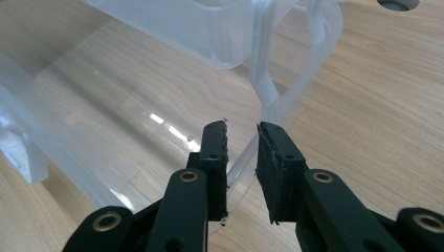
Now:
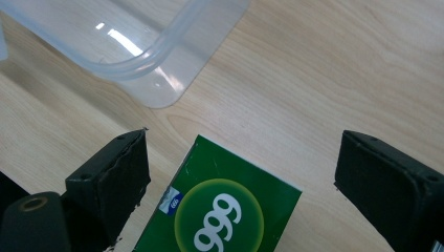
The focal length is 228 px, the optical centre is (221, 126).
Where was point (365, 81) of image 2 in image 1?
out of view
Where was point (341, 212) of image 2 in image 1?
out of view
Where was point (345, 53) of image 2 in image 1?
[426, 169]
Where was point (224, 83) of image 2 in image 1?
hidden
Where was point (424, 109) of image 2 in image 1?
out of view
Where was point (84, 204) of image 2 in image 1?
on the gripper
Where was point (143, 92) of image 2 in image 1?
hidden
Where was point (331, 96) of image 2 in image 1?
hidden
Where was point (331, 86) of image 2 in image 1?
hidden
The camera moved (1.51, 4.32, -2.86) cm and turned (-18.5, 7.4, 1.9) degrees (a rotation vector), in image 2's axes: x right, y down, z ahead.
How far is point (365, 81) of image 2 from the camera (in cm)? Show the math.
Same point in image 1: out of view, so can't triangulate
Depth ≈ 23.5 cm
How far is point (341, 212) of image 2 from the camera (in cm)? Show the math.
Same point in image 1: out of view, so can't triangulate
Depth ≈ 21.1 cm
